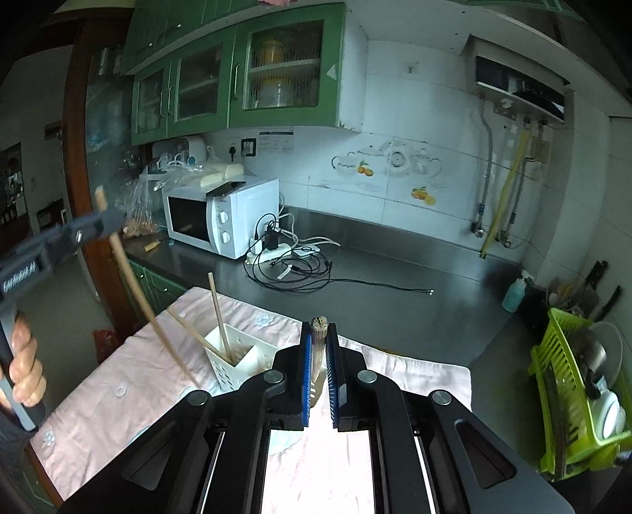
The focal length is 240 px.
1. Of the spot at pixel column 515, row 262 and the spot at pixel column 466, row 130, which is a longer way from the camera? Answer in a sentence.
Of the spot at pixel column 515, row 262 and the spot at pixel column 466, row 130, the one sitting further away is the spot at pixel column 515, row 262.
2. The spot at pixel column 136, row 384 vs the spot at pixel column 499, row 250: is the first one farther from the camera?
no
3. What distance is the spot at pixel column 111, row 337 from the camera at? Answer in a sentence.
The depth at the spot at pixel column 111, row 337 is 1.15m.
4. please estimate depth for the spot at pixel column 348, row 150
Answer in a sentence.
The distance between the lens and the spot at pixel column 348, row 150 is 0.87m.
5. Can you tell how far the spot at pixel column 245, row 281 is from the camera? Answer in a sentence.
The depth of the spot at pixel column 245, row 281 is 0.76m.
6. How long would a straight line from the spot at pixel column 348, row 150 to the spot at pixel column 515, row 262 be? Answer in a sentence.
Taking depth into account, the spot at pixel column 348, row 150 and the spot at pixel column 515, row 262 are 0.84m apart.
